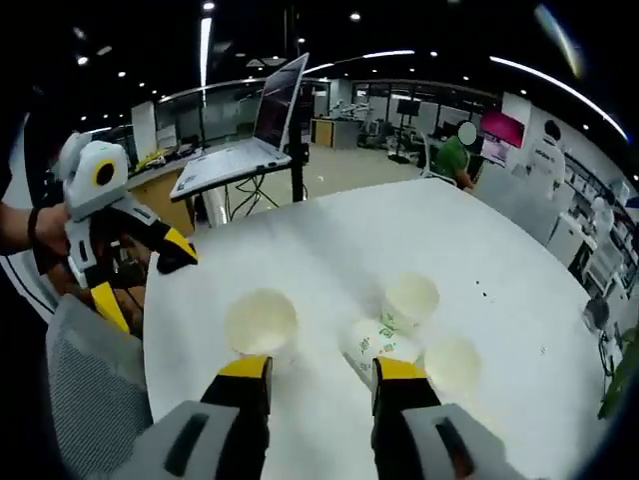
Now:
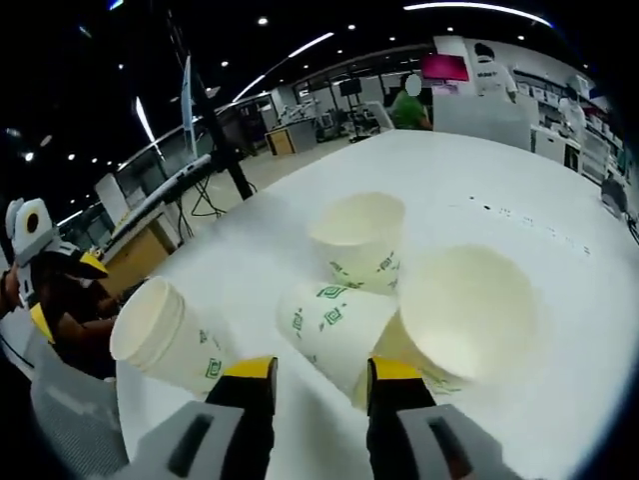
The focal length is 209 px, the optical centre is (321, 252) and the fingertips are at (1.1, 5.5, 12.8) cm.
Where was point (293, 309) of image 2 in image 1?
[362, 336]
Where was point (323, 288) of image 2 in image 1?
[382, 328]
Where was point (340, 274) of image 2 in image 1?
[389, 321]
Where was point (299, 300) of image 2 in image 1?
[367, 331]
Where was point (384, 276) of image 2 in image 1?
[411, 330]
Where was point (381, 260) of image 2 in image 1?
[415, 323]
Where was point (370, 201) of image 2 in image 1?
[421, 286]
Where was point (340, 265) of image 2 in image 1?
[394, 317]
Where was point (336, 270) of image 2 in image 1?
[388, 318]
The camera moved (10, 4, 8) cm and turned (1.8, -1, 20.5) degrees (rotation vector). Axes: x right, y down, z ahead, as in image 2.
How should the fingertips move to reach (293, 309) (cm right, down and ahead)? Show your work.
Same point in image 1: (362, 336)
Lens distortion: too large to triangulate
Estimated depth ≈ 13.8 cm
Right of the camera = (x - centre x) * depth / focal length = (293 - 321) * 13.8 / 209 = -1.8 cm
Down from the camera = (y - centre y) * depth / focal length = (309 - 252) * 13.8 / 209 = 3.8 cm
From the fingertips = (right, down, depth) - fingertips = (-1.8, 3.8, 13.8) - (1.1, 5.5, 12.8) = (-2.9, -1.7, 1.0) cm
Between the fingers? maybe
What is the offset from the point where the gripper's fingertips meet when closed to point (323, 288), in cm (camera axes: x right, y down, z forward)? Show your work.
Same point in image 1: (382, 328)
Lens distortion: too large to triangulate
Estimated depth ≈ 14.1 cm
Right of the camera = (x - centre x) * depth / focal length = (323 - 321) * 14.1 / 209 = 0.1 cm
Down from the camera = (y - centre y) * depth / focal length = (288 - 252) * 14.1 / 209 = 2.4 cm
From the fingertips = (right, down, depth) - fingertips = (0.1, 2.4, 14.1) - (1.1, 5.5, 12.8) = (-1.0, -3.1, 1.3) cm
Between the fingers? no
